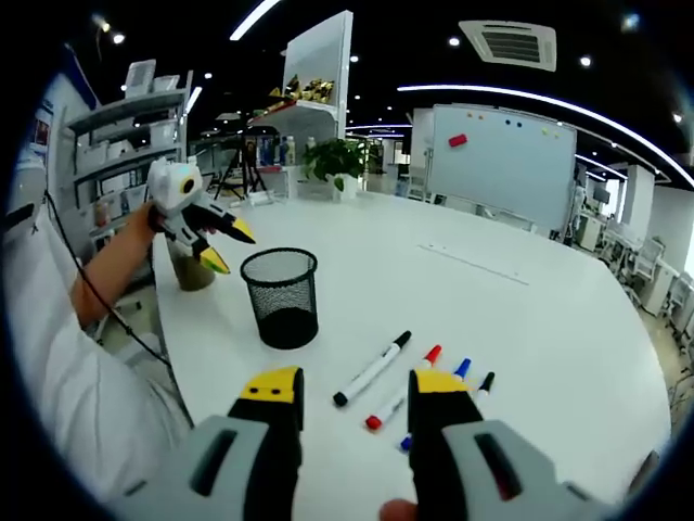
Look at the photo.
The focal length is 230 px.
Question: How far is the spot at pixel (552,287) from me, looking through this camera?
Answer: 15.4 inches.

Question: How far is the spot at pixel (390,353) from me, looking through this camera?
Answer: 9.4 inches.

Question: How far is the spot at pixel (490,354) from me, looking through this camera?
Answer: 9.6 inches.

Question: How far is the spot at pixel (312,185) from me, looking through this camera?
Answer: 45.6 inches.

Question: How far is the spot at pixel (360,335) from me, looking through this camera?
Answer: 11.2 inches.

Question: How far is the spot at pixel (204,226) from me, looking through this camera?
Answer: 12.6 inches.

